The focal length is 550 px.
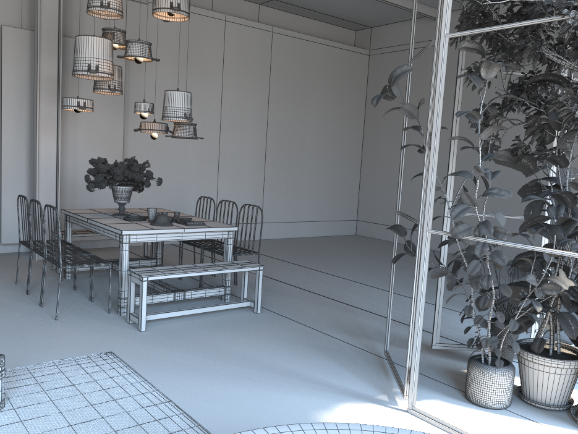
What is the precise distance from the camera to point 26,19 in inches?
289

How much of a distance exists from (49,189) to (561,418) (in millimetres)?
6344

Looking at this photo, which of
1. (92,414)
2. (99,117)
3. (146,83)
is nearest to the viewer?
(92,414)

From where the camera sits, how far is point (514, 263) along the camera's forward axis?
11.9ft

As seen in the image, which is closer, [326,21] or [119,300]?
[119,300]

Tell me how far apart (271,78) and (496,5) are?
3984mm

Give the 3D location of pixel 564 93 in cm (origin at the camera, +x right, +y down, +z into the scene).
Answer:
(146, -65, 292)

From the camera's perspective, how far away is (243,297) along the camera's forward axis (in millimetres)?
5488

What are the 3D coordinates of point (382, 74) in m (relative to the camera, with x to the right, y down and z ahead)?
(1.90, -2.89, 11.16)

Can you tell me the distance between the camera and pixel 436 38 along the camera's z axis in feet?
10.5

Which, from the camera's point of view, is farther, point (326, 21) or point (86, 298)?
point (326, 21)

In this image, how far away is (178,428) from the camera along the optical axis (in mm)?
2996

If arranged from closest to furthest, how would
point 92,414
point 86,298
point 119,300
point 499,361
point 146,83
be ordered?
point 92,414 → point 499,361 → point 119,300 → point 86,298 → point 146,83

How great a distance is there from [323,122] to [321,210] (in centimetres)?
176

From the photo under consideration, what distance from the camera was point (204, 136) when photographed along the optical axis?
364 inches

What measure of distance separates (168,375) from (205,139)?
6.07 metres

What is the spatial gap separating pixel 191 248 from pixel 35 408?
5682 millimetres

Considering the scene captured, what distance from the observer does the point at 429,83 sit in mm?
10280

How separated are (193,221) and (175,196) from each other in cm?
368

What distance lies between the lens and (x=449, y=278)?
11.8 feet

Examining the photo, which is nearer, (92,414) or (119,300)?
(92,414)

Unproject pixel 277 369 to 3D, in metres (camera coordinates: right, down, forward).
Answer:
(-0.08, 1.10, 3.94)

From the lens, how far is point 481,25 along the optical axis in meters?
3.82
